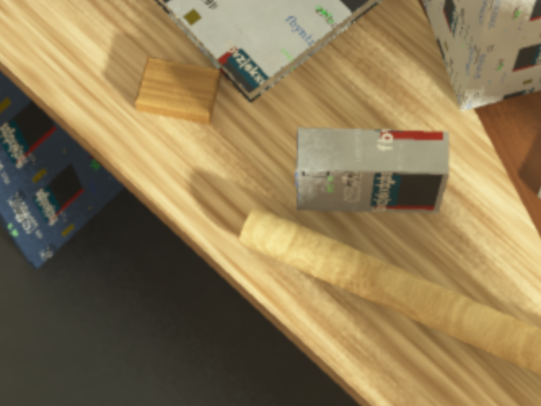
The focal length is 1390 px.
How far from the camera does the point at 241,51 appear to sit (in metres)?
0.877

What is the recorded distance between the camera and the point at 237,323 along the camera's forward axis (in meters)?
1.805

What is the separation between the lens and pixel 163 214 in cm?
86.7

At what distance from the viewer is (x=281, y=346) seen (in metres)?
1.794

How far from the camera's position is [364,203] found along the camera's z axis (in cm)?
84.1

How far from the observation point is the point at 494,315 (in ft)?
2.654

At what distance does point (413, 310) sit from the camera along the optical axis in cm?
81.5

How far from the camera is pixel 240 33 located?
2.889 feet
